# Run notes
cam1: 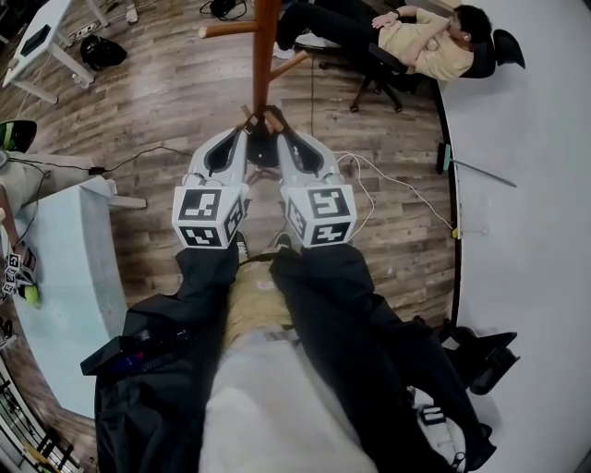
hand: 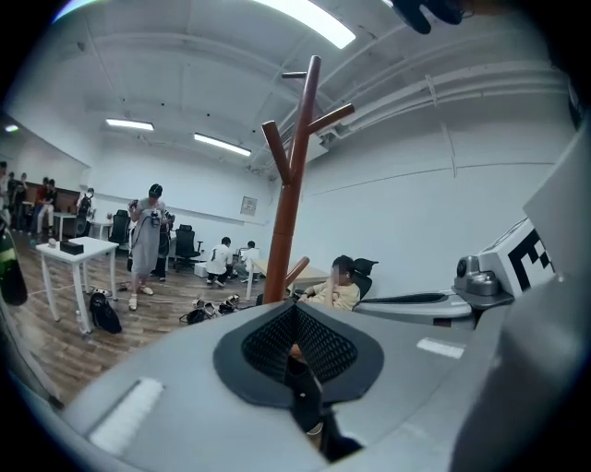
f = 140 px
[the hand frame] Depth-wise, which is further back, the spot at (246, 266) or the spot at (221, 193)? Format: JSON {"result": "spot at (221, 193)"}
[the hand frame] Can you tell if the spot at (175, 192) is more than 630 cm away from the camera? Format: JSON {"result": false}
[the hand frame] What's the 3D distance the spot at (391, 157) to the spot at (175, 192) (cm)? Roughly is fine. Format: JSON {"result_cm": 480}
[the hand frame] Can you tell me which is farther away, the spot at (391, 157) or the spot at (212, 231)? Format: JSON {"result": "spot at (212, 231)"}
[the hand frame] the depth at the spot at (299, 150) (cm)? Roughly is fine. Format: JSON {"result_cm": 21}
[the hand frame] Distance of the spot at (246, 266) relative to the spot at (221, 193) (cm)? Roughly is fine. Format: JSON {"result_cm": 228}
